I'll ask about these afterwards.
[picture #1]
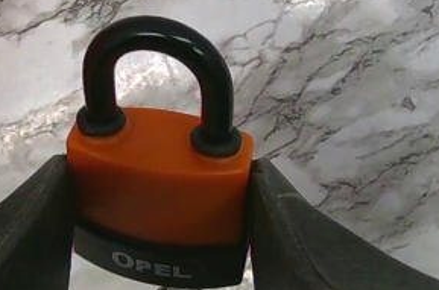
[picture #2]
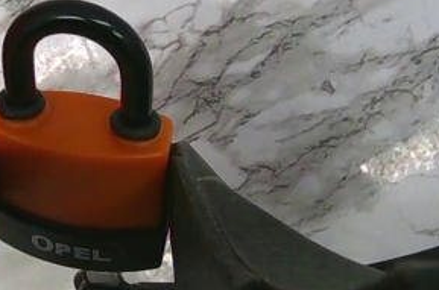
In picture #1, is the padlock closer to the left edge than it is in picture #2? no
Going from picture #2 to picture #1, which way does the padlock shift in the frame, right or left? right
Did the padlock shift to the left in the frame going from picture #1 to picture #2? yes
